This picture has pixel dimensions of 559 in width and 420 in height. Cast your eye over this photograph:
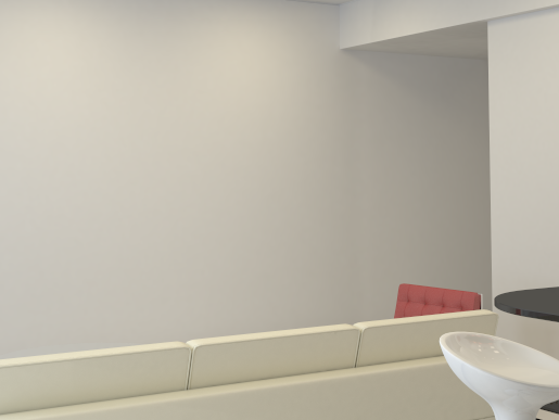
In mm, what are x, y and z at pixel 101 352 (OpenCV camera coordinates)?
(-643, 510, 3523)

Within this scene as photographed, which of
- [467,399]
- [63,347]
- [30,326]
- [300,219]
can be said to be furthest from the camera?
[300,219]

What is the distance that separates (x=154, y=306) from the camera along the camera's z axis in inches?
323

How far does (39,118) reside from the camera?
764 cm

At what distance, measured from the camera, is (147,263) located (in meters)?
8.16

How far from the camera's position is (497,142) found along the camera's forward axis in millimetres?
7467

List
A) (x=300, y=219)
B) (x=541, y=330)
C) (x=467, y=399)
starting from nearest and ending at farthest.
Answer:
(x=467, y=399) → (x=541, y=330) → (x=300, y=219)

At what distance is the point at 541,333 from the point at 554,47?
6.90ft

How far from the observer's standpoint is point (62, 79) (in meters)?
7.72

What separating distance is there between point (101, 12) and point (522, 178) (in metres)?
3.65

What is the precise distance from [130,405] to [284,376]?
71cm

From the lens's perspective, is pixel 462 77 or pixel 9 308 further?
pixel 462 77

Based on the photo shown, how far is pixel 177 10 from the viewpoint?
8.23m

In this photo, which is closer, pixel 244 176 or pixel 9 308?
pixel 9 308

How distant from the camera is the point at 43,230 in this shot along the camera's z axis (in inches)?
303

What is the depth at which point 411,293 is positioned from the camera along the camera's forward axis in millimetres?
6483

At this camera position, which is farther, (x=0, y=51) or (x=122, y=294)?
(x=122, y=294)

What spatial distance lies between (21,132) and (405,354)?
14.4 ft

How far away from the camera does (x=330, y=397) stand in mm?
3962

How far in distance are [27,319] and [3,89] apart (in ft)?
5.96

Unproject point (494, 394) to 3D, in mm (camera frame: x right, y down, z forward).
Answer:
(667, 569, 3036)

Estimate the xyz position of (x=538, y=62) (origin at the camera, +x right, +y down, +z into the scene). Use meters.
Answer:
(1.92, -1.09, 7.06)

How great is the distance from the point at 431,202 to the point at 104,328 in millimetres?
3603
